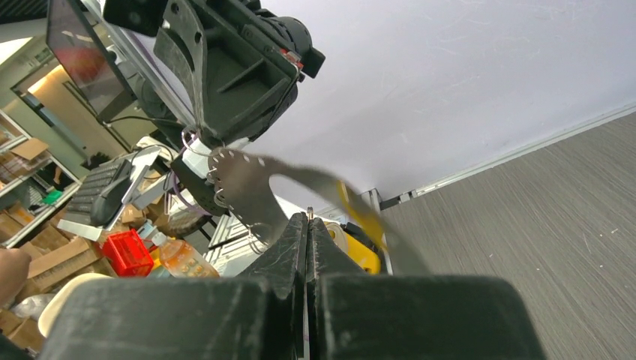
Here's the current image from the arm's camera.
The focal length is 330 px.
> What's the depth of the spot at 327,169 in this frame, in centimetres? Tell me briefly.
The distance from the camera to the spot at 327,169 is 82 cm.
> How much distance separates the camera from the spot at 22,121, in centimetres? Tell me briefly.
Relative to the camera, the spot at 22,121 sits at a depth of 351 cm.
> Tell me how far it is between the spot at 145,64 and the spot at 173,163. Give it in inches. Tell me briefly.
Between the spot at 145,64 and the spot at 173,163, the distance is 11 in.
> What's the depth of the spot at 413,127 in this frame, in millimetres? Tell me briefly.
The z-distance from the camera to the spot at 413,127 is 749 mm.
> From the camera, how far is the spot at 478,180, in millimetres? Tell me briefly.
The depth of the spot at 478,180 is 685 mm.
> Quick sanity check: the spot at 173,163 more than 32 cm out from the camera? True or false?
true
